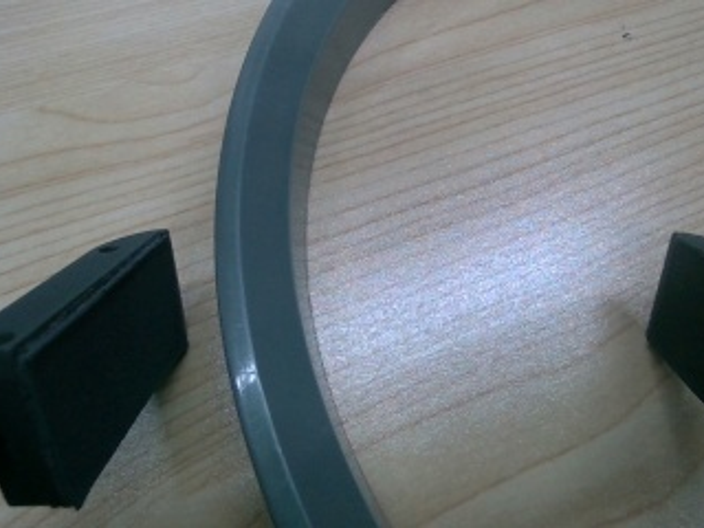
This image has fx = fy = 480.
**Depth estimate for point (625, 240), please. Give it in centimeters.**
10.1 cm

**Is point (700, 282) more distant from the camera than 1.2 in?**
yep

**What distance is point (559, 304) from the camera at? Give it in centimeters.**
9.6 cm

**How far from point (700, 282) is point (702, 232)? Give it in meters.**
0.041 m

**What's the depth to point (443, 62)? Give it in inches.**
4.8 in

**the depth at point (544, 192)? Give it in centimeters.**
10.6 cm

